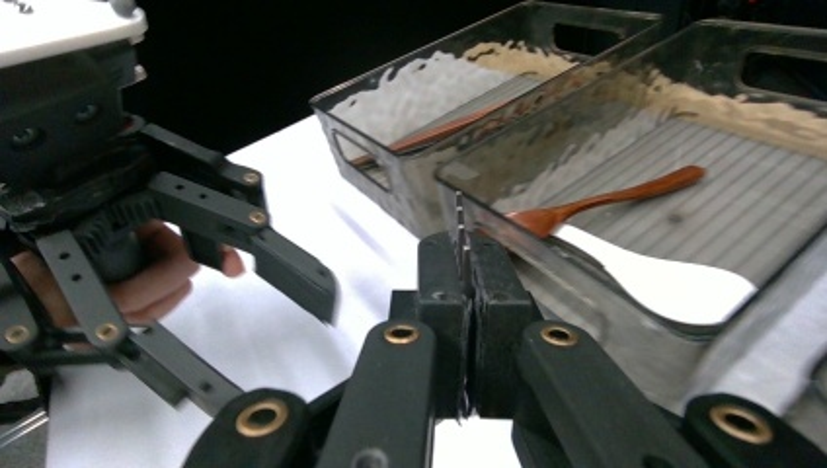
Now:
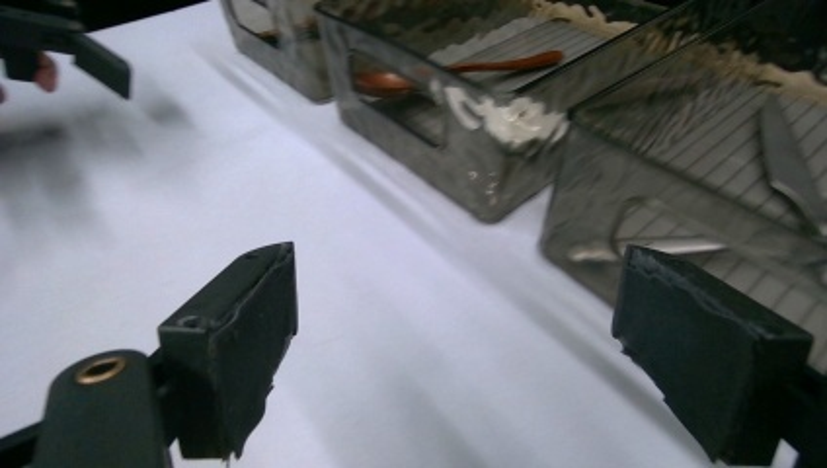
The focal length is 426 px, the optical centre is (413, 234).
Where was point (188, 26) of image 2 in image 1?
[292, 147]
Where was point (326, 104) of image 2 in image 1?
hidden
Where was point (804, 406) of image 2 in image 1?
on the gripper
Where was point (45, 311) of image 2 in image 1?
out of view
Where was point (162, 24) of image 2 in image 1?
[270, 146]
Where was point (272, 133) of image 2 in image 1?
[386, 284]
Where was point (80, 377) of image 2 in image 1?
on the gripper
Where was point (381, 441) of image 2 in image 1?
out of view
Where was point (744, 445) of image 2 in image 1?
on the gripper
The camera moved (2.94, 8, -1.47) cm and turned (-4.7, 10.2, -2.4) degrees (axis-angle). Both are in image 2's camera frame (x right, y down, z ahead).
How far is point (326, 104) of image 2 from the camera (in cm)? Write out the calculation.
In image 1: hidden, so can't triangulate
Estimated depth ~ 31.9 cm
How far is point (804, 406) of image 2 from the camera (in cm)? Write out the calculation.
In image 1: it moves with the camera, so can't triangulate
Estimated depth ~ 5.8 cm
